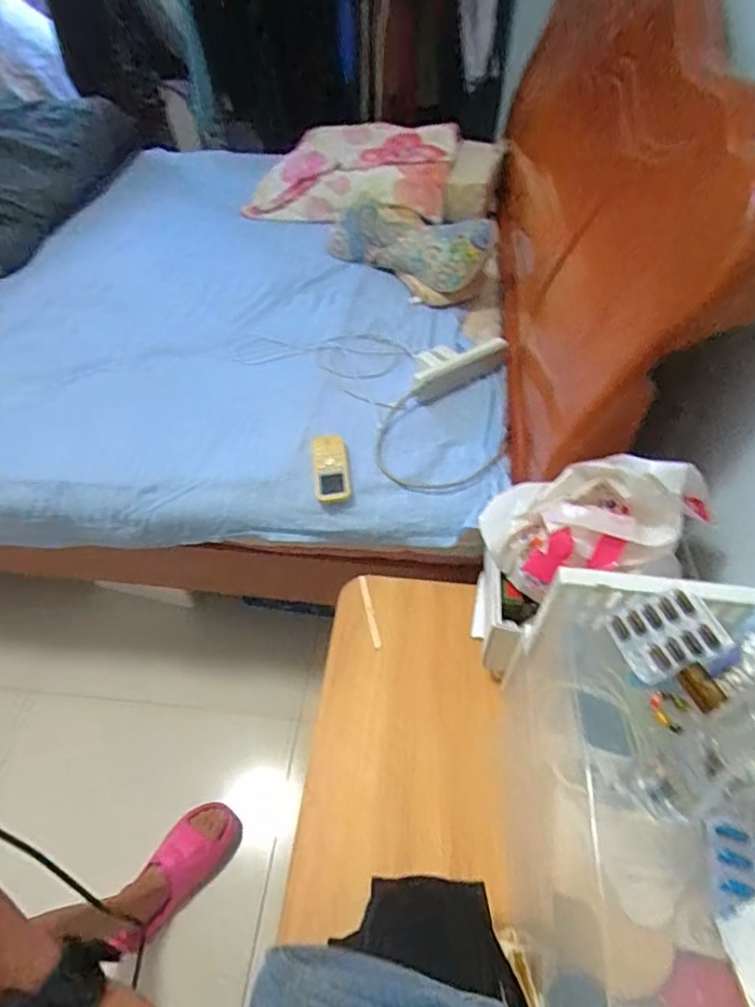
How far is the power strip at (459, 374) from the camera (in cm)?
106.3
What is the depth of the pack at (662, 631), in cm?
46.2
